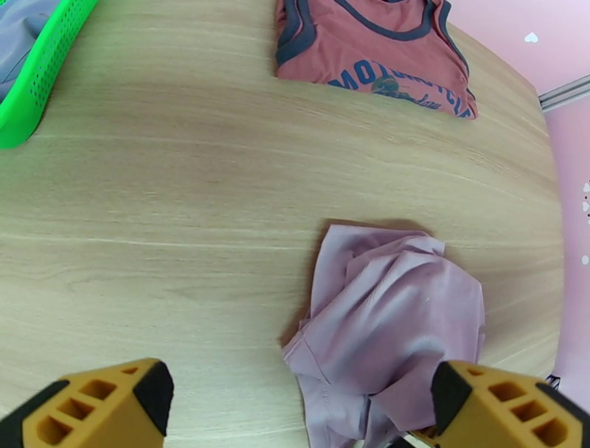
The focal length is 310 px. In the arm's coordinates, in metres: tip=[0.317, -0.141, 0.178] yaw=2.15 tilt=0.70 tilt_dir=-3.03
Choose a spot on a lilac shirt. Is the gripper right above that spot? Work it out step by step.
Lilac shirt: at (391, 317)
Spot straight below the gripper: (227, 314)
Error right in the image ≈ 0.128 m
Error up in the image ≈ -0.004 m
Image right, in the arm's axes = (cos(yaw), sin(yaw)) = (cos(2.15), sin(2.15)) = (-0.547, 0.837)
Image up, in the arm's axes = (-sin(yaw), cos(yaw)) = (-0.837, -0.547)
Move = error right · image right + error up · image up = 0.128 · (-0.547, 0.837) + (-0.004) · (-0.837, -0.547) = (-0.067, 0.109) m
New position = tip + move = (0.317, -0.141) + (-0.067, 0.109) = (0.250, -0.032) m
Distance to move = √((-0.067)² + 0.109²) = 0.128 m
Lined up (within 0.02 m)? 0.128 ≥ 0.02, so no
